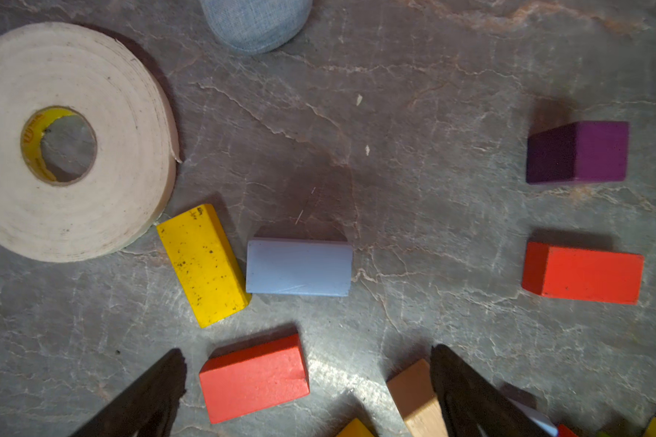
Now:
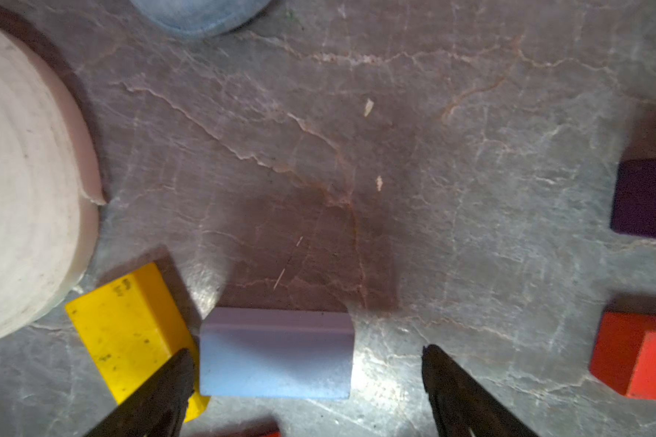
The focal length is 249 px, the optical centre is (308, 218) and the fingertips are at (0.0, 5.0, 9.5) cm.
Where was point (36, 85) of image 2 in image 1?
[147, 82]
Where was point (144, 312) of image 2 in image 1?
[210, 231]
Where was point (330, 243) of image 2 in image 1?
[334, 191]
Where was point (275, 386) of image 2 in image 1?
[298, 286]
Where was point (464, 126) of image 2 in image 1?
[423, 112]
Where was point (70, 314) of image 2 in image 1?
[159, 233]
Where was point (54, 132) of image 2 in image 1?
[156, 112]
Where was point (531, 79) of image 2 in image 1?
[465, 82]
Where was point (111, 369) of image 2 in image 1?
[185, 272]
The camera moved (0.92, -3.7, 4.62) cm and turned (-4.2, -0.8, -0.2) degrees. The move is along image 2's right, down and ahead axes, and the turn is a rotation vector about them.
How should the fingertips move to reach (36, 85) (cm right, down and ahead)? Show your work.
Match in image 1: (147, 82)
Lens distortion: small
With the camera's turn undone = (147, 82) rotated by (4.2, 0.8, 0.2) degrees = (145, 58)
Disparity in x = 145 − 36 = 109 px
Pixels from centre = 145 − 308 = -163 px
Depth = (focal length × move right − pixels from centre × move ahead) ÷ disparity = (249 × 0.92 − (-163) × 4.62) ÷ 109 = (229.08 − (-753.06)) ÷ 109 = 982.14 ÷ 109 = 9.0 cm
Right of the camera ≈ -9.9 cm
Down from the camera ≈ -4.5 cm
Offset = (right, down, depth) − fingertips = (-9.9, -4.5, 9.0) − (0.0, 5.0, 9.5) = (-9.9, -9.5, -0.5) cm
Is that point where the fingertips would close? no
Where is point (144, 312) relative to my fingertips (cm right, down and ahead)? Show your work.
Match in image 1: (210, 231)
Lens distortion: small
With the camera's turn undone = (210, 231) rotated by (4.2, 0.8, 0.2) degrees = (214, 212)
Disparity in y = 212 − 312 = -100 px
Pixels from centre = 212 − 218 = -6 px
Depth = (focal length × move down − pixels from centre × move ahead) ÷ disparity = (249 × (-3.7) − (-6) × 4.62) ÷ (-100) = (-921.3 − (-27.72)) ÷ (-100) = -893.58 ÷ (-100) = 8.9 cm
Right of the camera ≈ -5.9 cm
Down from the camera ≈ 3.2 cm
Offset = (right, down, depth) − fingertips = (-5.9, 3.2, 8.9) − (0.0, 5.0, 9.5) = (-5.9, -1.8, -0.6) cm
Is that point where the fingertips would close? no
